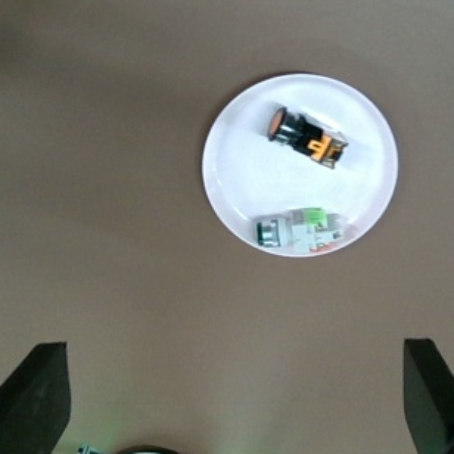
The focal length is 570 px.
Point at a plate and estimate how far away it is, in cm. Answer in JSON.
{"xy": [258, 177], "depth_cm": 56.2}
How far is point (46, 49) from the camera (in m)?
0.527
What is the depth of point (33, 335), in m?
0.619
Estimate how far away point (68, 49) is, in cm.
52.7
